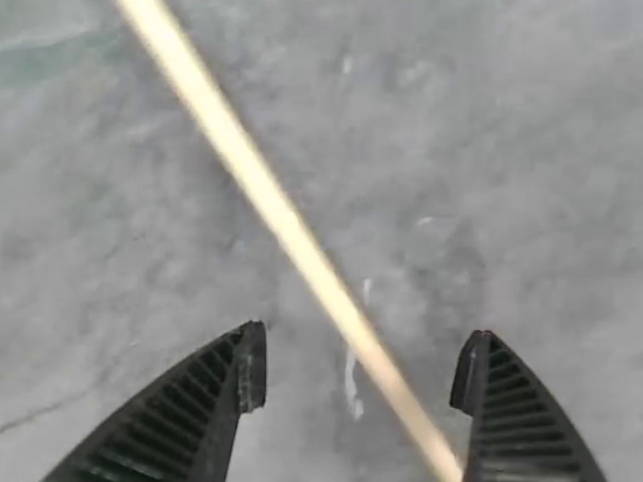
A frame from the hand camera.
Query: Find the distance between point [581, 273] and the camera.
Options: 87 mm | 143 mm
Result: 143 mm
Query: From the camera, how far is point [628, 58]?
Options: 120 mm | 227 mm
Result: 120 mm
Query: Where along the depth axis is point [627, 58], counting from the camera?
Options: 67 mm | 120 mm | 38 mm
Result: 120 mm
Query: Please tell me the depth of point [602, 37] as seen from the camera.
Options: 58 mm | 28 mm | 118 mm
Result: 118 mm
